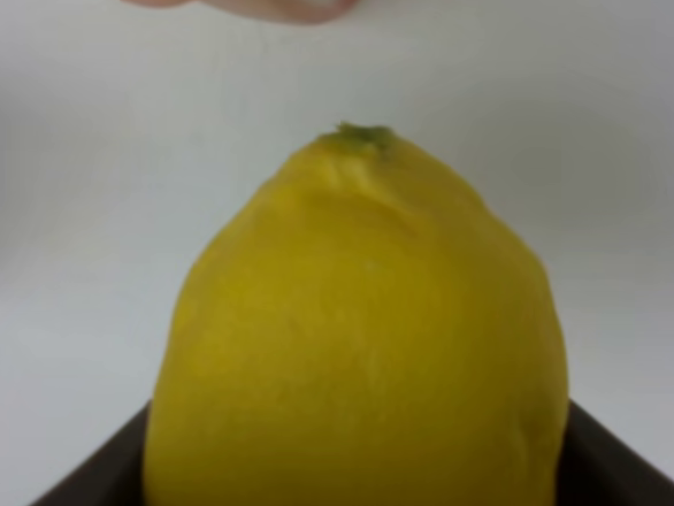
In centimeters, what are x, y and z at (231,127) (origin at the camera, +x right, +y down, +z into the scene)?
(-2.9, -3.4, 18.9)

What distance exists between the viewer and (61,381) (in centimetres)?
22.6

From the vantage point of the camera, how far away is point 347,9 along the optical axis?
6.77 inches

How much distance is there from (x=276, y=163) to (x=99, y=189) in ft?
0.179

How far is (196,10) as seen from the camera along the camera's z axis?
181 millimetres

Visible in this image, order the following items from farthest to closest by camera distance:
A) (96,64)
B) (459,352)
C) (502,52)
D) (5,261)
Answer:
(5,261), (96,64), (502,52), (459,352)

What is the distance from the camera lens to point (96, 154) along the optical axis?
0.655 ft

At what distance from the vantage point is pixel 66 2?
0.617 feet

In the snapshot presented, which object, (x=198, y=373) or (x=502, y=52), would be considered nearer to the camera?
(x=198, y=373)

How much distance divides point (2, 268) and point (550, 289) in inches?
6.46

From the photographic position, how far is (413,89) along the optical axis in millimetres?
176

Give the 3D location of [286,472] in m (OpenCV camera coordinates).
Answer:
(-0.006, 0.025, 0.078)

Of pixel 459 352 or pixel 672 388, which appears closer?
pixel 459 352

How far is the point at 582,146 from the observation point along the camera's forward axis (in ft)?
0.564

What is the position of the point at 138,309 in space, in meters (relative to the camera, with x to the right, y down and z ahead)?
(-0.061, 0.017, 0.212)

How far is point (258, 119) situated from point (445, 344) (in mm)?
121

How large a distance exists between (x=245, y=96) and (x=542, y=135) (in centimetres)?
7.7

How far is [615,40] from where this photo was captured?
0.535 ft

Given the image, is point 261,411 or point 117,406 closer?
point 261,411

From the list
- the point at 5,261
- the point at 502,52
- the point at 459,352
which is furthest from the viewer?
the point at 5,261

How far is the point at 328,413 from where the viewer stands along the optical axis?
0.079 metres

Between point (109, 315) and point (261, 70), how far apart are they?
0.296 ft

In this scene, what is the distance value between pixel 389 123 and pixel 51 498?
0.121 m
